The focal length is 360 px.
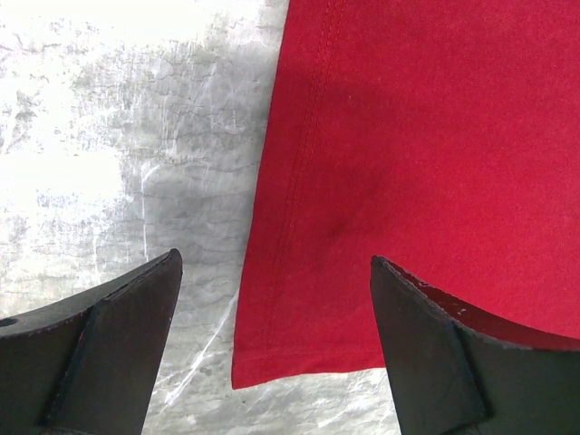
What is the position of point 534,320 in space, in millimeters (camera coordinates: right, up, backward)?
(194, -79, -277)

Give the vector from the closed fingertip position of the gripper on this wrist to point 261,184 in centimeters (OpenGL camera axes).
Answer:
(-0.8, 3.5, -2.7)

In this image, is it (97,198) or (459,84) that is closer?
(97,198)

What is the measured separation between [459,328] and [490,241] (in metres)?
0.185

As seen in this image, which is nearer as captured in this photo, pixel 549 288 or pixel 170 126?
pixel 170 126

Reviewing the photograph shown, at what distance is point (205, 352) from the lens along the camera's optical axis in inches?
8.19

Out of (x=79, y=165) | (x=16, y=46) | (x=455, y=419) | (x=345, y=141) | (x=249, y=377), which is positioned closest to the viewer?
(x=455, y=419)

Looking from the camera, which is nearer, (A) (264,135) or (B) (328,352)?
(A) (264,135)

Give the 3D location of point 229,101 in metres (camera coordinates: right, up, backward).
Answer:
(-0.026, 0.053, -0.158)

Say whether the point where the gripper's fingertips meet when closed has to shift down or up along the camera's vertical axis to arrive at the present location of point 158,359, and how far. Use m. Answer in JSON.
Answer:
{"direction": "down", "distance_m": 0.032}

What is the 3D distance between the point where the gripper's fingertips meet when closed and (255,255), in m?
0.043

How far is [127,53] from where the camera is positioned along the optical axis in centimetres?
14.1

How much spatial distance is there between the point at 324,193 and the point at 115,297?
11.9 cm

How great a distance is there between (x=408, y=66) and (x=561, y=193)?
145 millimetres

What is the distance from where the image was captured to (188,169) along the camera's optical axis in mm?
165

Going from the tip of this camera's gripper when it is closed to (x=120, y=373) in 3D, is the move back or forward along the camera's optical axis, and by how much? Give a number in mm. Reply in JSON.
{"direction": "back", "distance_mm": 51}

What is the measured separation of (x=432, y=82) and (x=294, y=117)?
0.074 metres

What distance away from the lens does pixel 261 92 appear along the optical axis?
0.527 ft

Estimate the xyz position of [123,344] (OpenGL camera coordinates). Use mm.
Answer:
(-47, -35, -99)

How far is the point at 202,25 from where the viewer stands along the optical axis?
14.4cm

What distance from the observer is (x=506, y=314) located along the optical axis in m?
0.264

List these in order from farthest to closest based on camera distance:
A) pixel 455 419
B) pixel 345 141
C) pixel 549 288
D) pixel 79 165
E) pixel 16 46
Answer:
pixel 549 288 → pixel 345 141 → pixel 79 165 → pixel 16 46 → pixel 455 419

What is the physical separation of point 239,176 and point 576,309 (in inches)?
11.64

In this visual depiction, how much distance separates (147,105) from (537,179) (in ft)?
0.750

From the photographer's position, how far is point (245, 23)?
0.148m

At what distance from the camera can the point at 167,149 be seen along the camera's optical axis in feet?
0.523

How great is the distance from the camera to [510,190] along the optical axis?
0.218 m
